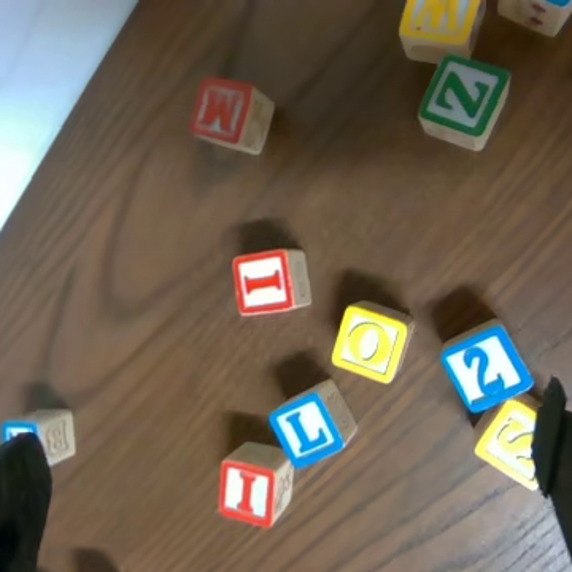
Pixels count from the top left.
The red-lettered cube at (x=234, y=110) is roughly 40 mm across.
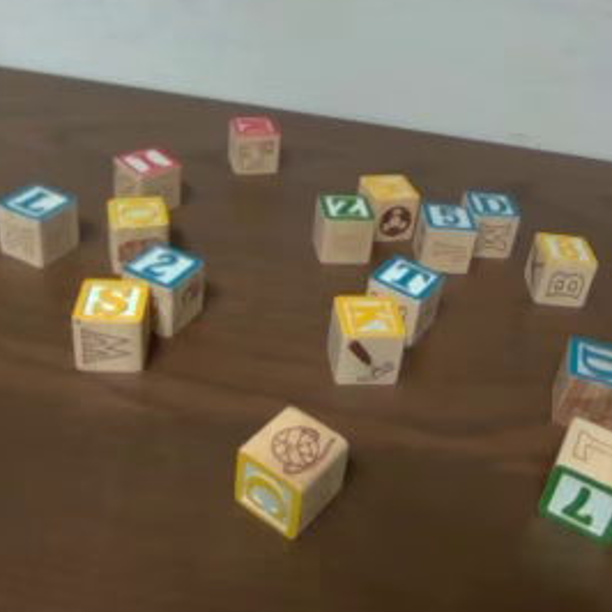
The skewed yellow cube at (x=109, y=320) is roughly 31 mm across.
